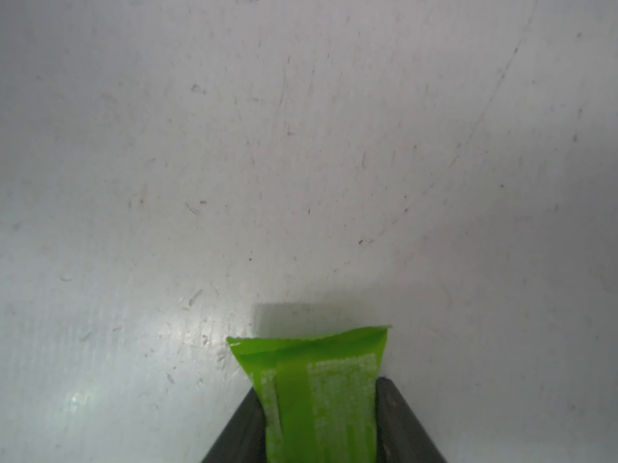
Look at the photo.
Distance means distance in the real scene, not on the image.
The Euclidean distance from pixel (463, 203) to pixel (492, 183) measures 1.3 cm.
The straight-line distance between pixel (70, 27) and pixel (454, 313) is 17.6 cm.
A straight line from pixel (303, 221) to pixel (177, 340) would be 6.5 cm long.
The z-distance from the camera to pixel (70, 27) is 9.5 cm.
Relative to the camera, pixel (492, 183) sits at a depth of 10.2 cm.
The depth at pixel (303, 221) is 9.9 cm.
